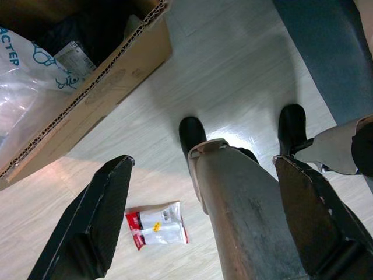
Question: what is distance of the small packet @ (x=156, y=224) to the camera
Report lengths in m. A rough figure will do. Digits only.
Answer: 0.68

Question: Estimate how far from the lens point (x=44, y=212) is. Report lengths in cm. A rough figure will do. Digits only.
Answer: 65

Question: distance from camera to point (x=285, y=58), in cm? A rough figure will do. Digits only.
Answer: 61

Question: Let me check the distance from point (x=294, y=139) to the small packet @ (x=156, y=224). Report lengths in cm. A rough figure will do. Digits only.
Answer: 44

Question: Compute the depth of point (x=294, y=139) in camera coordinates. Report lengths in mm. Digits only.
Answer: 590

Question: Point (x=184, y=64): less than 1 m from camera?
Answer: Yep.

